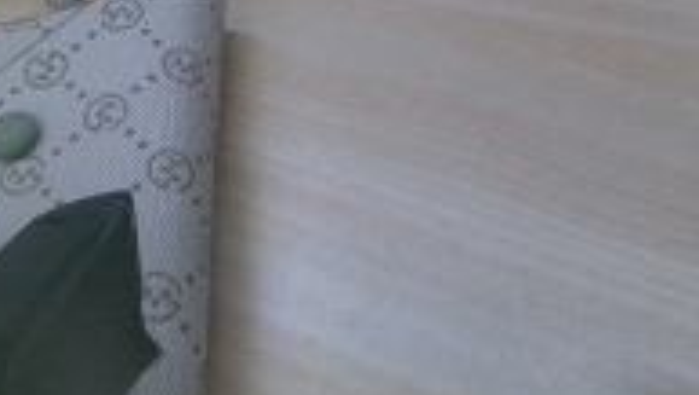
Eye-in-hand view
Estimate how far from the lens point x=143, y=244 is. Point x=143, y=244 appears at a camera distance of 13.7 centimetres.
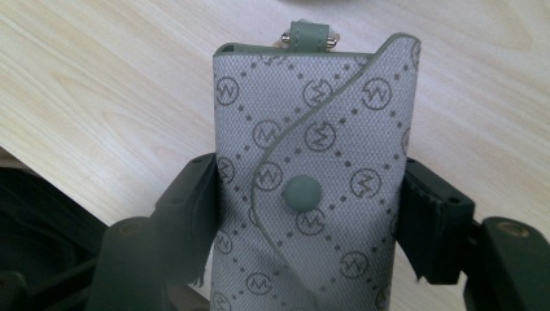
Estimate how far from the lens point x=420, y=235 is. Point x=420, y=235 appears at a camera distance of 7.4 centimetres.
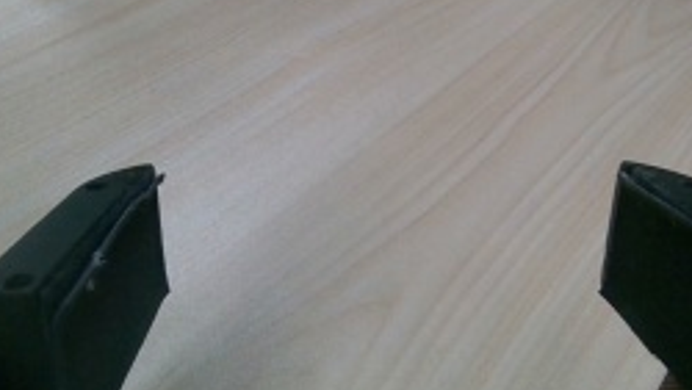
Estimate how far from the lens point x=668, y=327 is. Point x=668, y=327 appears at a camera distance of 8.6 centimetres.
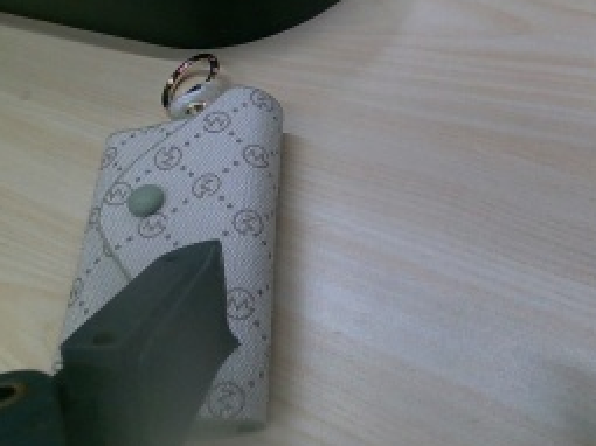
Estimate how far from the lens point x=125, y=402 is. Point x=125, y=402 appears at a camera distance of 6.6 centimetres.
